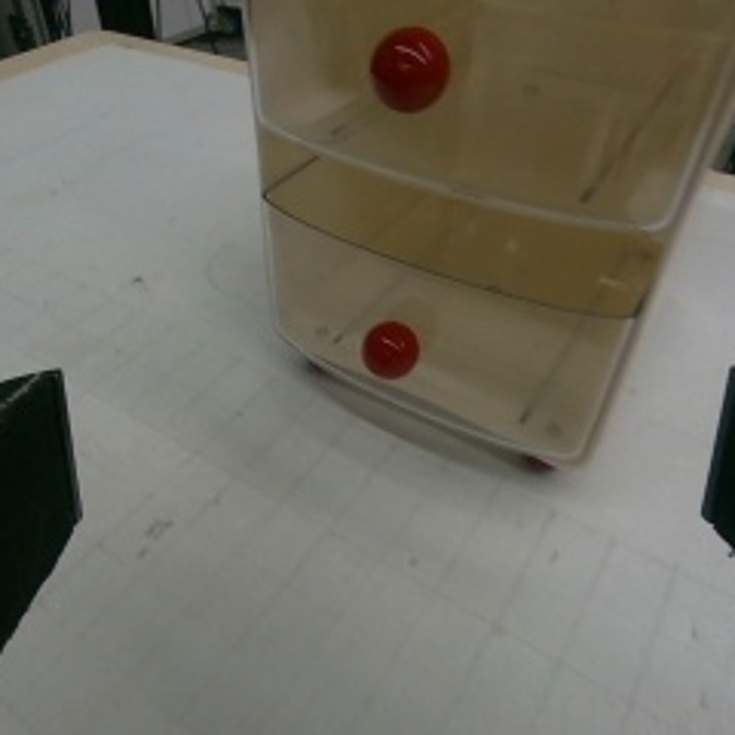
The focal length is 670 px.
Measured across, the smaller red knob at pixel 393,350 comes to 0.016 m.
